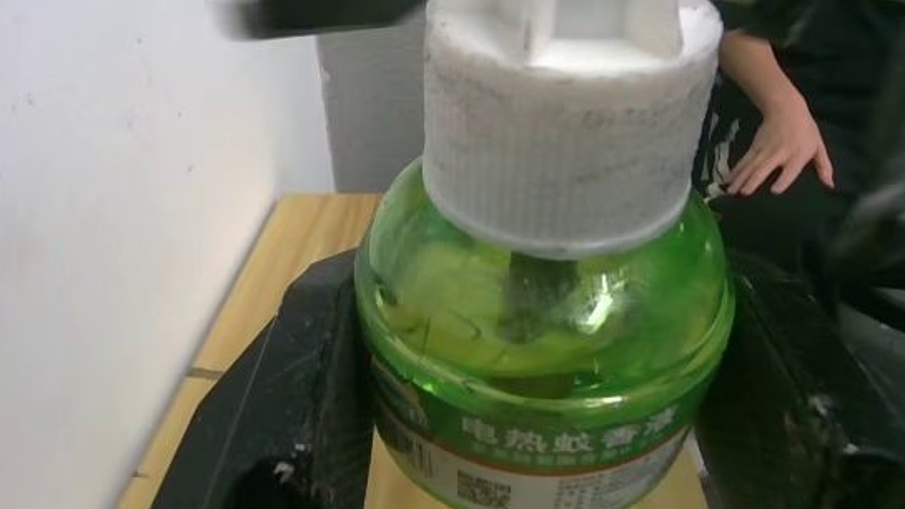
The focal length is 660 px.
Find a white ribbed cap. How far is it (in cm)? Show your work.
Pixel: (576, 29)
Endpoints: (428, 32), (719, 36)
Size in the image = √((719 − 428)² + (36 − 32)²) = 291 px
True size ≈ 2.5 cm
Distance from the camera = focal length × true size ÷ size in the image = 660 × 2.5 ÷ 291 = 5.7 cm
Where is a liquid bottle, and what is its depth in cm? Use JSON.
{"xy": [546, 295], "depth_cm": 6.1}
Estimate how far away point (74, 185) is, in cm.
30.2
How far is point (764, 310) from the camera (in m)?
0.069
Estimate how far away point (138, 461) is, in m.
0.345
